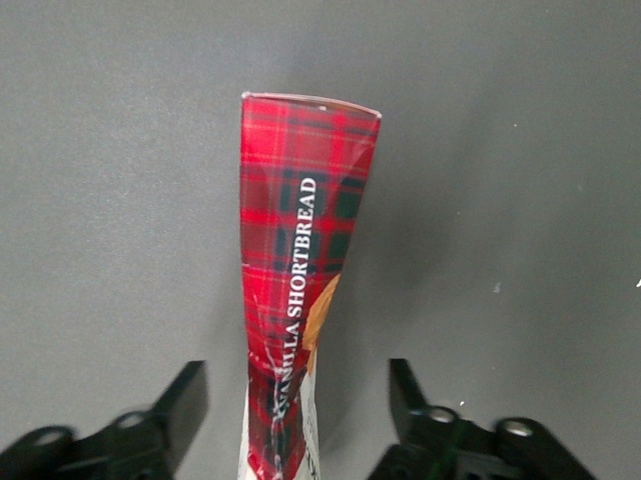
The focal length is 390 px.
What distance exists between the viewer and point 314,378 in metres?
0.23

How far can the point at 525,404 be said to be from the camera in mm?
280

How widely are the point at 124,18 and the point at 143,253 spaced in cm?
11.9

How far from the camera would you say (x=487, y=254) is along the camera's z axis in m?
0.25

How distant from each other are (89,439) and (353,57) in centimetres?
20.4

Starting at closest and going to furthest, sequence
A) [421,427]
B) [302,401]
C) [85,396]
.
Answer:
1. [421,427]
2. [302,401]
3. [85,396]

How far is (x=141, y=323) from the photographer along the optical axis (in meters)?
0.22

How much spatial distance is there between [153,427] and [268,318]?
4.3 centimetres

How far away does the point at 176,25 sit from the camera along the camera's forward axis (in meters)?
0.19

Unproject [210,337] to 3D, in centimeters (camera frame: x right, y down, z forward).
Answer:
(-6.7, 5.5, 23.1)

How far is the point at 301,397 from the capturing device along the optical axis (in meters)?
0.13

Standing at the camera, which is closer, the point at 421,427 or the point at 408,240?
the point at 421,427

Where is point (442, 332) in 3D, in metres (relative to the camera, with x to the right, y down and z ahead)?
(0.078, 0.058, 0.256)

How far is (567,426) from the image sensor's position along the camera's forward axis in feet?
0.95

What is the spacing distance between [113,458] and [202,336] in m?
0.14

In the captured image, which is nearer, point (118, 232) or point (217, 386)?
point (118, 232)

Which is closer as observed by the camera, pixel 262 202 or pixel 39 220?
pixel 262 202

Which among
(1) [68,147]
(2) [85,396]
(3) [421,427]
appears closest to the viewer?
(3) [421,427]

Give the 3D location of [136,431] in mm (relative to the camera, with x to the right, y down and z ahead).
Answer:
(-50, 50, 104)

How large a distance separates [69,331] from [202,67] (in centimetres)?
16.3

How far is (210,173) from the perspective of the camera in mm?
211

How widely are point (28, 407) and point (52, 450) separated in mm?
168

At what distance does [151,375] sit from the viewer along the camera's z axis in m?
0.23
